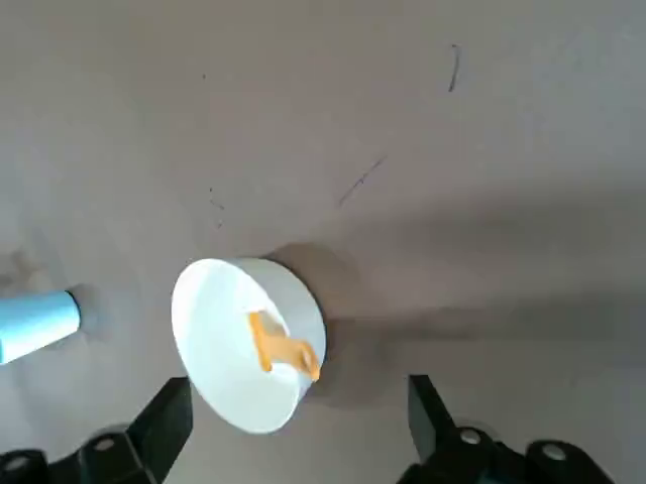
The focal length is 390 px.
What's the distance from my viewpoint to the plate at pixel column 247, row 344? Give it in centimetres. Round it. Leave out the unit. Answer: 30
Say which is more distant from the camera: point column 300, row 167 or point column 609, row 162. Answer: point column 300, row 167
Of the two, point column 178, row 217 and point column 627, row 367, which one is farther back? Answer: point column 178, row 217
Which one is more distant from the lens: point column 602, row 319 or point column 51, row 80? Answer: point column 51, row 80
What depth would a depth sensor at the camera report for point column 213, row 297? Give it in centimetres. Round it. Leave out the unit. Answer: 29
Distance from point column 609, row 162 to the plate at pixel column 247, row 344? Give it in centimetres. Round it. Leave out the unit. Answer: 25
